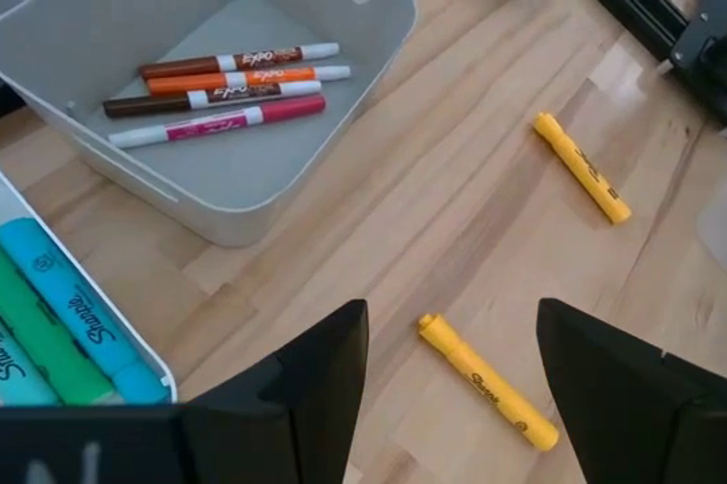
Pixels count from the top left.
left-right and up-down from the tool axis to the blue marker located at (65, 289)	Left 18.4 cm and down 3.8 cm.
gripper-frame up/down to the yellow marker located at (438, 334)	Down 9.6 cm.
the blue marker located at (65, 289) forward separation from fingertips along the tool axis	9.6 cm.
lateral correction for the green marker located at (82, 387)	Left 16.9 cm.
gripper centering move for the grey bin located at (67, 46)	Left 18.9 cm and up 7.6 cm.
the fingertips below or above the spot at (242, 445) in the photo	Above.
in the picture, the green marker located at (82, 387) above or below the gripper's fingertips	Below.
